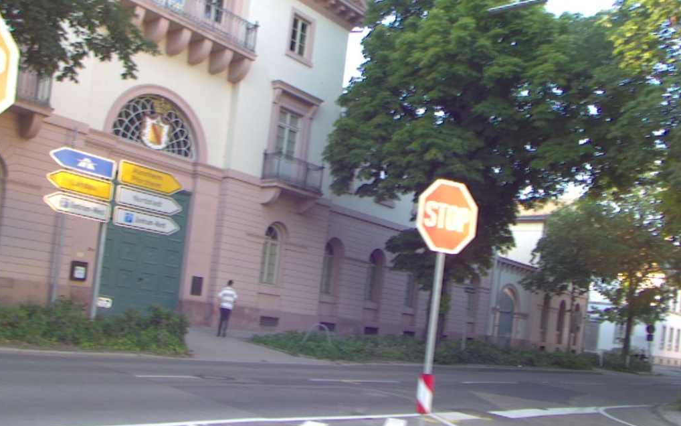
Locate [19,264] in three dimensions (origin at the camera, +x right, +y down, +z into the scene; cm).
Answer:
(-900, 137, 1809)

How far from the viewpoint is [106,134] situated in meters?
20.5

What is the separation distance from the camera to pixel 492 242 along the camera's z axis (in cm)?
2398

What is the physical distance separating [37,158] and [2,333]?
7.49 m

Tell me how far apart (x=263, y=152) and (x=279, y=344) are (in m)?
7.92

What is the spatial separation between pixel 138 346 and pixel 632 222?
31.9 metres

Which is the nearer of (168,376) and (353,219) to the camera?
(168,376)

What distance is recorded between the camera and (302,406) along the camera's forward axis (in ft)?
30.2

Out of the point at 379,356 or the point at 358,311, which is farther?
the point at 358,311

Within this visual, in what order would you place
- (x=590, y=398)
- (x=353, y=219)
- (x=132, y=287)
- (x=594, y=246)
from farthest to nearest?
(x=594, y=246)
(x=353, y=219)
(x=132, y=287)
(x=590, y=398)

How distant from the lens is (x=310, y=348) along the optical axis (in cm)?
1964

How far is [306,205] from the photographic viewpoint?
2608cm

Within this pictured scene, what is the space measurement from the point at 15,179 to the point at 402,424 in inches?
546

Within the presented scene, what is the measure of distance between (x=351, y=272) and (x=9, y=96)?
2521 cm

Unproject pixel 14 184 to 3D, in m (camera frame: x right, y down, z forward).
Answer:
(-8.99, -0.76, 18.05)

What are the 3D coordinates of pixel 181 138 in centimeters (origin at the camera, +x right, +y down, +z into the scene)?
(-591, -261, 2476)

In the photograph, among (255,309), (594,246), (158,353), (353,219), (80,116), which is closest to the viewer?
(158,353)

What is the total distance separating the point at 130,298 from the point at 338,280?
10488 mm

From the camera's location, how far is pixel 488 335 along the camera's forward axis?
127 feet

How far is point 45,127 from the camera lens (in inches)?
742

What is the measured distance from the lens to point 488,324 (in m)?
38.9

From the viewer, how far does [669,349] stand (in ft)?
216

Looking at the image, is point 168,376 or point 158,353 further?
point 158,353
